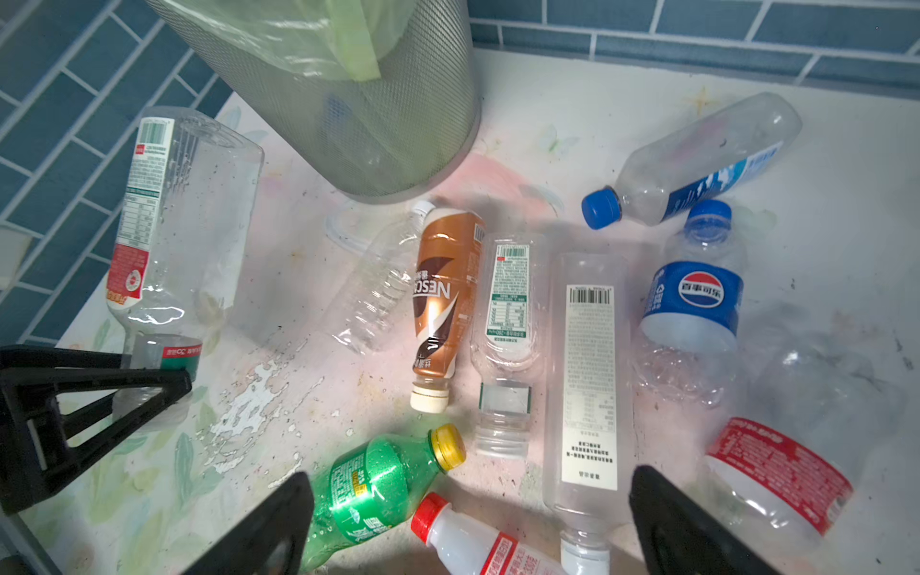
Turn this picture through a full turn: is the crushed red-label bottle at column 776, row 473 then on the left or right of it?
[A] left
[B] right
B
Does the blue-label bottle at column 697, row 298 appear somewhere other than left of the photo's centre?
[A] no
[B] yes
B
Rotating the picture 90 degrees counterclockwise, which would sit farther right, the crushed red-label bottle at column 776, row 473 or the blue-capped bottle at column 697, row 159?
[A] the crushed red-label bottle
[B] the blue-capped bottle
A
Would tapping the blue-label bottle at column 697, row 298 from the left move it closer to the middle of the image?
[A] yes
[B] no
B
